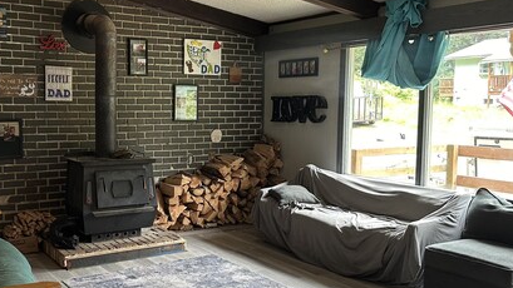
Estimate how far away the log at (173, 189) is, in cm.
570.9
